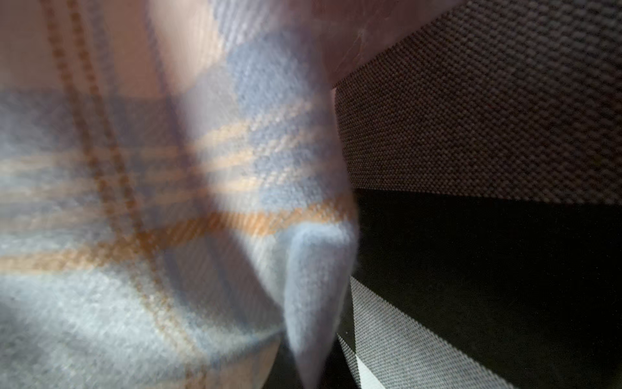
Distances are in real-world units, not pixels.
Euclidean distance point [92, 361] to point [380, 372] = 189 mm
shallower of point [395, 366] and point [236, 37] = point [236, 37]
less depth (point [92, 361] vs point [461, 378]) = point [92, 361]
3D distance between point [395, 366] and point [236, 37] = 202 mm
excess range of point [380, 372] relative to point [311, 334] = 102 mm
